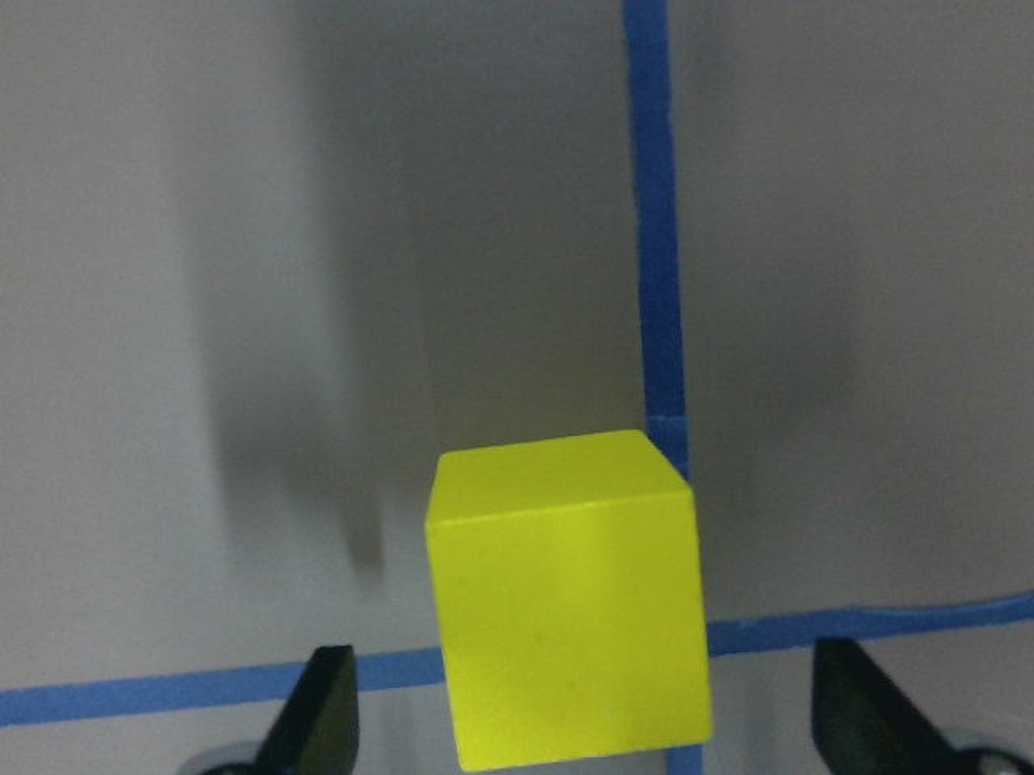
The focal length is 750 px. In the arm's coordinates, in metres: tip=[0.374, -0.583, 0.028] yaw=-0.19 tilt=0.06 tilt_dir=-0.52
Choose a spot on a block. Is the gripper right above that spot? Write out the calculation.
Block: pixel (566, 556)
Going straight down, the gripper lands at: (579, 658)
Offset right in the picture ≈ -0.005 m
Offset up in the picture ≈ 0.030 m
Picture right, in the arm's axes = (cos(yaw), sin(yaw)) = (cos(-0.19), sin(-0.19)) = (0.982, -0.189)
Picture up, in the arm's axes = (-sin(yaw), cos(yaw)) = (0.189, 0.982)
Move = offset right · picture right + offset up · picture up = -0.005 · (0.982, -0.189) + 0.030 · (0.189, 0.982) = (0.001, 0.030) m
New position = tip + move = (0.374, -0.583) + (0.001, 0.030) = (0.375, -0.553) m
Distance to move = √(0.001² + 0.030²) = 0.030 m
Lined up (within 0.02 m)? 0.030 ≥ 0.02, so no
